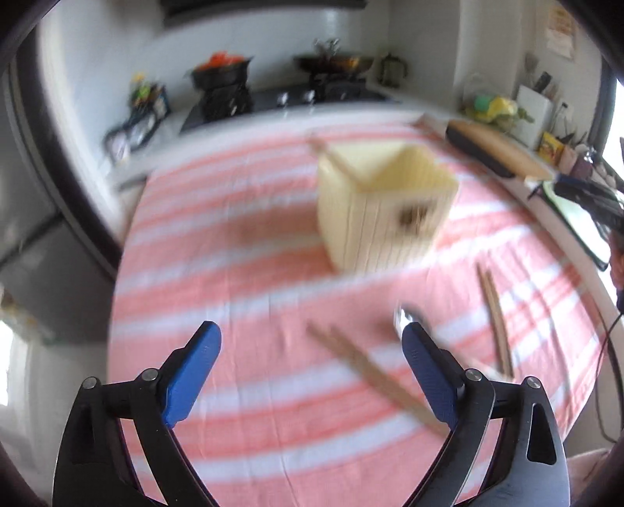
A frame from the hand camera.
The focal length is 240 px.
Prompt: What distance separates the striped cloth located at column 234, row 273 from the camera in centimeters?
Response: 32.1

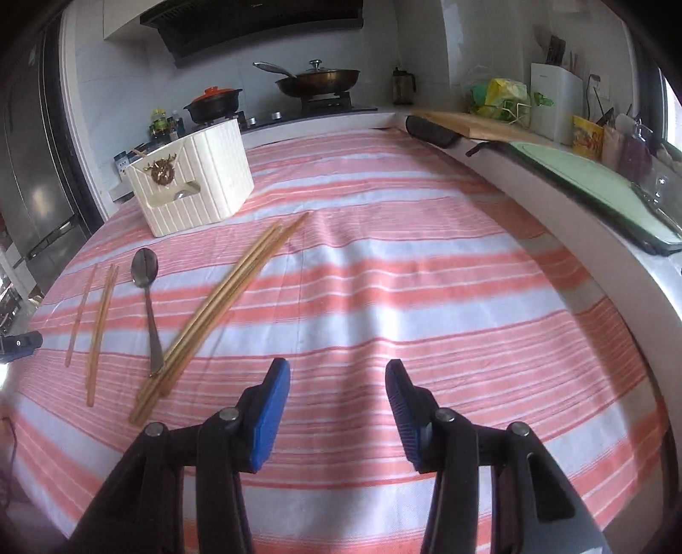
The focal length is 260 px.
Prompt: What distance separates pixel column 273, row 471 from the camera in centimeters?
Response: 10.6

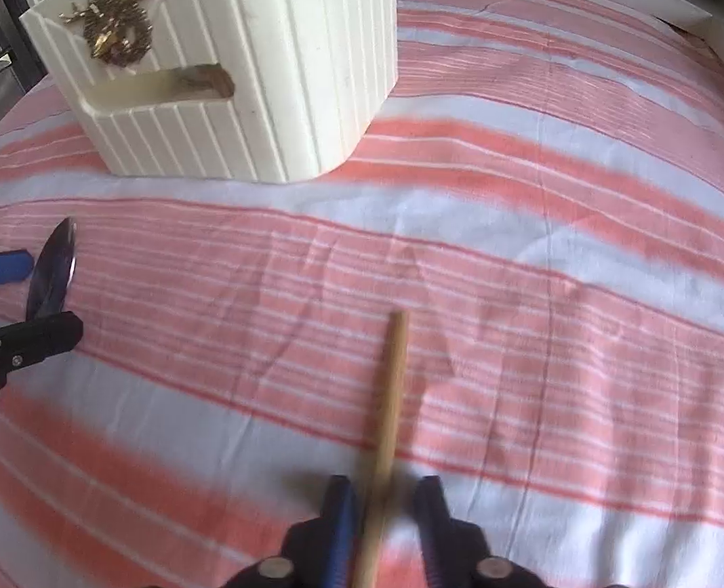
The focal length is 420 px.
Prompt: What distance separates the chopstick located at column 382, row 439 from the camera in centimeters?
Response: 12.1

